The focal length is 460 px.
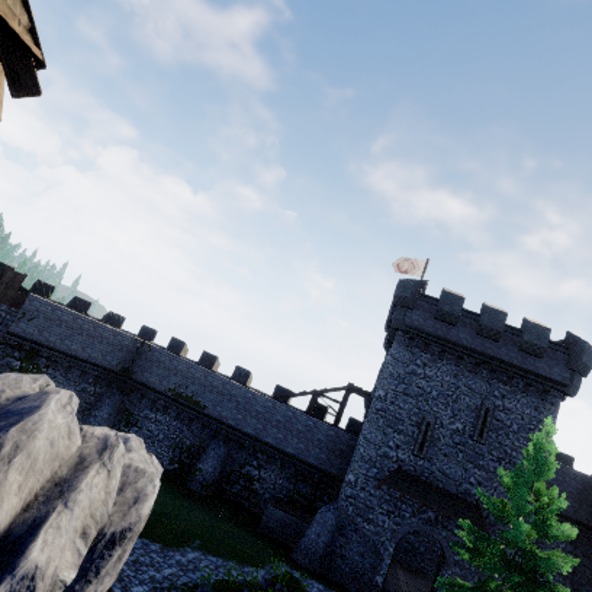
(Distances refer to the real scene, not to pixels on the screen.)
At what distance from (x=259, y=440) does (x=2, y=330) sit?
17.8 metres

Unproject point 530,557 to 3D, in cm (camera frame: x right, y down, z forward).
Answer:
(848, 924, 1784)

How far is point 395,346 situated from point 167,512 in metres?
15.3

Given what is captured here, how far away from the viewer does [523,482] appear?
1889 cm

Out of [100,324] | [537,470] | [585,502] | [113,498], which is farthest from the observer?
[100,324]

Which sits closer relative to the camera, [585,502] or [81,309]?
[585,502]

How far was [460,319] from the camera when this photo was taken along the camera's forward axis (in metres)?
28.6

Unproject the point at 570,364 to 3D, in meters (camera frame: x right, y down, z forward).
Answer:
(15.85, 3.77, 27.00)

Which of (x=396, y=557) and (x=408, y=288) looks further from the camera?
(x=396, y=557)

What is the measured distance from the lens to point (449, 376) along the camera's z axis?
28.4 m

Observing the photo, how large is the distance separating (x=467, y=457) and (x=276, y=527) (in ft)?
38.5

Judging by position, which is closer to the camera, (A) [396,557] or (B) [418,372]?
(B) [418,372]

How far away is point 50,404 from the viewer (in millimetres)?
6705

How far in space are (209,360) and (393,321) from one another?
16.0 metres

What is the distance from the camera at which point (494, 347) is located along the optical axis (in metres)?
27.9

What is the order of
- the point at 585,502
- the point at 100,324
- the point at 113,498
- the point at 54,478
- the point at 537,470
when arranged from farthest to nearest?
the point at 100,324 > the point at 585,502 > the point at 537,470 > the point at 113,498 > the point at 54,478

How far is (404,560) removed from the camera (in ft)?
111

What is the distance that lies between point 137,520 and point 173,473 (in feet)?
88.3

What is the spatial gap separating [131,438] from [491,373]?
78.7ft

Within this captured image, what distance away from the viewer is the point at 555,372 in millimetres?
27207

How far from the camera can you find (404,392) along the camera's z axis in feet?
93.6

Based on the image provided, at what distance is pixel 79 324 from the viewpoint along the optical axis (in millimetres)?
32214

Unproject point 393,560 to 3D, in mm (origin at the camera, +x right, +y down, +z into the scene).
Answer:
(6666, 17398, 33513)
